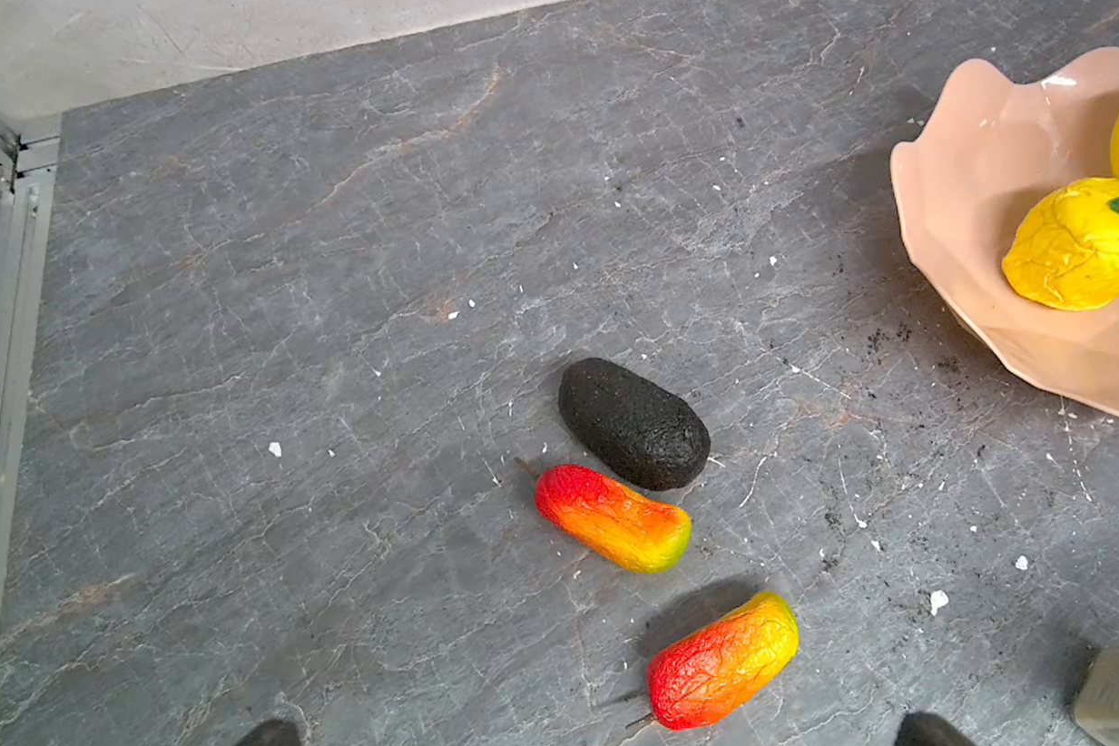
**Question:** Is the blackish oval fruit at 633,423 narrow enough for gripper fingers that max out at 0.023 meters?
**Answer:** nope

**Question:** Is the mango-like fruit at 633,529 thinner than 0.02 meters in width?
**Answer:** nope

